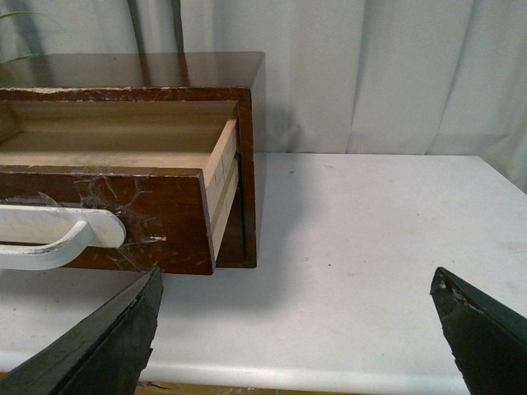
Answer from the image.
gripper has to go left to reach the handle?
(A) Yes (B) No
(A)
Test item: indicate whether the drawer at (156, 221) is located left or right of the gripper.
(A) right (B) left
(B)
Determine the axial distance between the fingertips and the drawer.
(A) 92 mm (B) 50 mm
(A)
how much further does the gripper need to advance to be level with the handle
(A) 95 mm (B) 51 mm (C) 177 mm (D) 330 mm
(A)
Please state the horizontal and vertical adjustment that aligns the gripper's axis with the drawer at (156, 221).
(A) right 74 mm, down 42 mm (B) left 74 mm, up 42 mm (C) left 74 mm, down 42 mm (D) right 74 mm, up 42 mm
(C)
